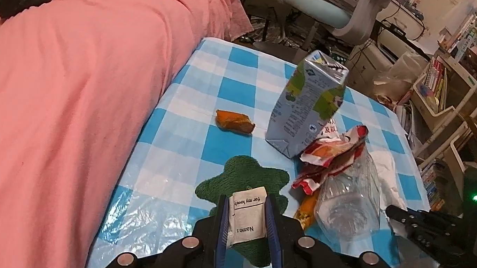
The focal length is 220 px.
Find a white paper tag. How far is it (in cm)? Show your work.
Location: (247, 215)
Endpoints: (246, 241), (247, 190)
Apparent span = sqrt((247 - 246)^2 + (241 - 190)^2) = 51 px
Real span ≈ 3.0 cm
Depth = focal length * real span / apparent span = 220 * 3.0 / 51 = 12.9 cm
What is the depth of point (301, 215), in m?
0.201
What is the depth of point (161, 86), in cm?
25.1
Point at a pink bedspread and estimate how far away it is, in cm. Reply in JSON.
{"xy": [67, 81], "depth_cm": 15.6}
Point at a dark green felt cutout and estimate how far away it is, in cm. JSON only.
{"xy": [243, 173], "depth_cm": 13.6}
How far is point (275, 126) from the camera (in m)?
0.252
